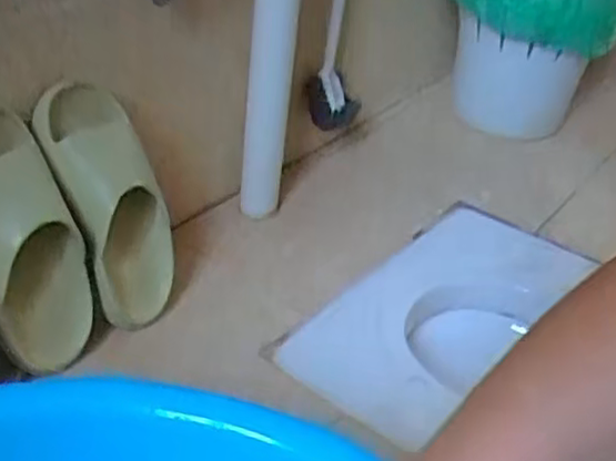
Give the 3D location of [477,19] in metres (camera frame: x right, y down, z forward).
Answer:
(0.224, -0.280, 1.037)

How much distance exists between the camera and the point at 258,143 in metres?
1.01

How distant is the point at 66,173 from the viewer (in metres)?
0.66

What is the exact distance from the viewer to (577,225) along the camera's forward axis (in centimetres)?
122.5

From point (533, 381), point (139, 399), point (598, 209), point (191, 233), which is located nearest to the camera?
point (533, 381)

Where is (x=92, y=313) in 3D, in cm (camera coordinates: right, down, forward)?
(-19.7, 7.6, 70.1)

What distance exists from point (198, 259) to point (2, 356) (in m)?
0.26

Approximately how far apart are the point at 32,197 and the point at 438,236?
510mm

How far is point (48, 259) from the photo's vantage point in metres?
0.64

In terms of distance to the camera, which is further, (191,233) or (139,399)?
(191,233)

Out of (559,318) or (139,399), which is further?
(139,399)

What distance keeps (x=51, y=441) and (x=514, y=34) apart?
874mm

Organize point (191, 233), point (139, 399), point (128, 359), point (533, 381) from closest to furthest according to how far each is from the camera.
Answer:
point (533, 381) → point (139, 399) → point (128, 359) → point (191, 233)

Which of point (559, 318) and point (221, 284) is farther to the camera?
point (221, 284)

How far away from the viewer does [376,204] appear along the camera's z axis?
43.01 inches

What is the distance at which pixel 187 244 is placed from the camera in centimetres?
86.6

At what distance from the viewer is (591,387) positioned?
1.088 ft

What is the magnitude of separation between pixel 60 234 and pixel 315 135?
481 mm

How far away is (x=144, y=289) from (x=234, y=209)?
220mm

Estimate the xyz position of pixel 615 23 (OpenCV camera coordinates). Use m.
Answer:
(0.472, -0.318, 1.214)

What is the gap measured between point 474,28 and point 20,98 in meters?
0.65

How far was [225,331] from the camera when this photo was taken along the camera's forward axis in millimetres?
804

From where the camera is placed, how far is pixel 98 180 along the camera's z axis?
67.4 cm
